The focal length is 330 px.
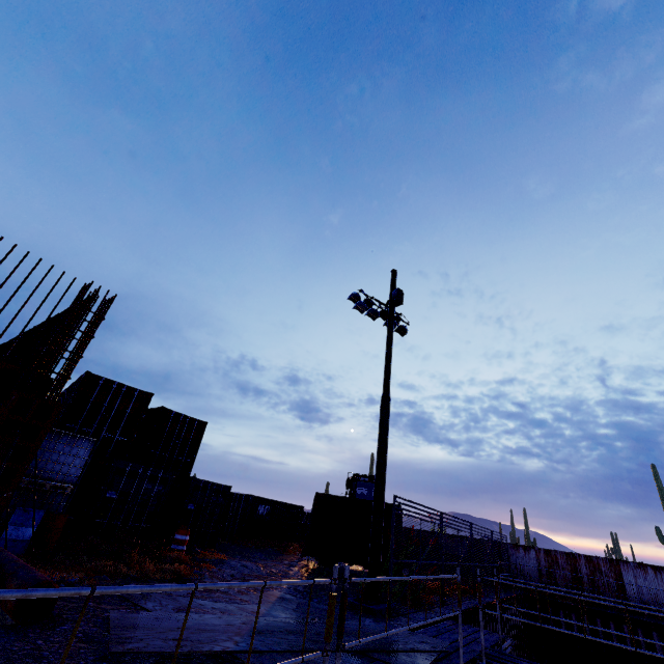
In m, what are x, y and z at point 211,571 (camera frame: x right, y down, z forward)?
(-3.72, 7.36, 10.22)

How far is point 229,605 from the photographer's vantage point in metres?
6.64

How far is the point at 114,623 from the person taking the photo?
15.6 feet

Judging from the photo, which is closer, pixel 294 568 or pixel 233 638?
pixel 233 638

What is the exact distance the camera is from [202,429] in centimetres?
1628

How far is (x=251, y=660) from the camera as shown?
4.36 m

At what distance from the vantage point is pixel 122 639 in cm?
427

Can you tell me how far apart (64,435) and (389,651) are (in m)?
9.36

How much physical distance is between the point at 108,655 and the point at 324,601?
19.5 feet

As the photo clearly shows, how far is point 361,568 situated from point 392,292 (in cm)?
1435

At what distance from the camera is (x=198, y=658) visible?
4387 millimetres

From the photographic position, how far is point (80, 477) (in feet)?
35.3

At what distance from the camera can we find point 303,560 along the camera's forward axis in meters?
16.1

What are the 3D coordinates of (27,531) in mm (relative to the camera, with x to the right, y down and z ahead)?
(-6807, 4465, 7422)

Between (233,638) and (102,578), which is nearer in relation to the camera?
(233,638)

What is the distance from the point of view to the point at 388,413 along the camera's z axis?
36.5 feet

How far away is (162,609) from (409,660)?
13.8 feet

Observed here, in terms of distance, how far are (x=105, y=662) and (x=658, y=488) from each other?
38.0m

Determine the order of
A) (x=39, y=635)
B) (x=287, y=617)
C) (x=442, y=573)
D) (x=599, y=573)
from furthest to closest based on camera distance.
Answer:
(x=599, y=573)
(x=442, y=573)
(x=287, y=617)
(x=39, y=635)

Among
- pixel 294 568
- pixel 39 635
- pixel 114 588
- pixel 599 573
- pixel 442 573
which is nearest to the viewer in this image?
pixel 114 588

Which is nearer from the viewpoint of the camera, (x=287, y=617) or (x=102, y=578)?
(x=287, y=617)

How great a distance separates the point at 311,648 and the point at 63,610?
3.81 m

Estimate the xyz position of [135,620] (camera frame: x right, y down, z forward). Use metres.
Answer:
(-2.94, 4.31, 4.96)
